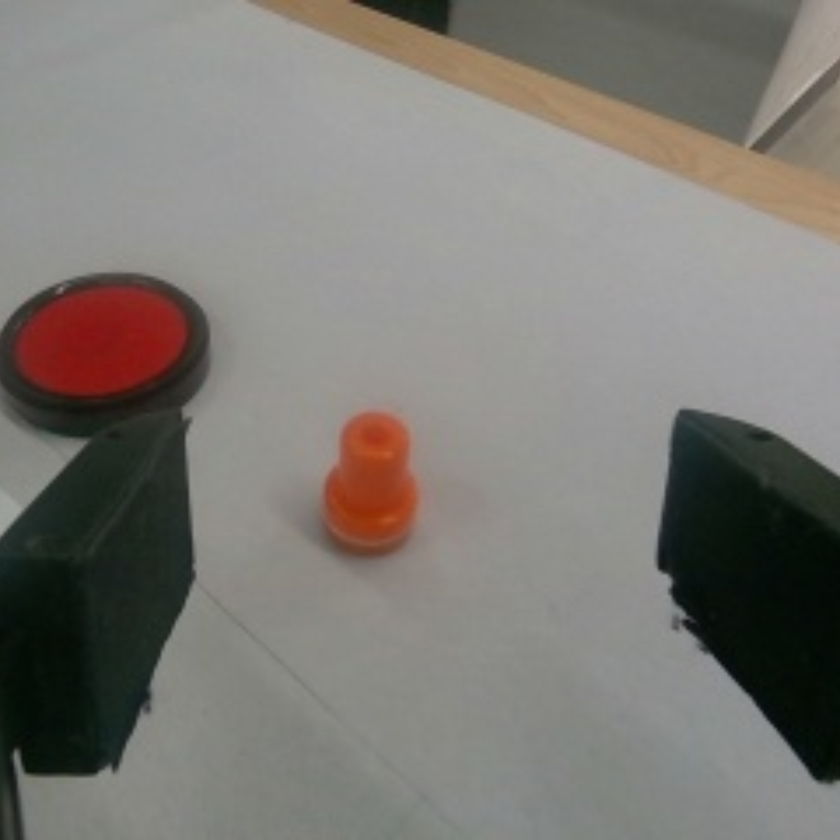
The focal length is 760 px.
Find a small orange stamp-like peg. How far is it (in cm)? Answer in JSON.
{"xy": [372, 484], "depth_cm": 19.5}
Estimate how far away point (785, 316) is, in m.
0.291
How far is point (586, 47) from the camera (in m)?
1.583
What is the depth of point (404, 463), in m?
0.194
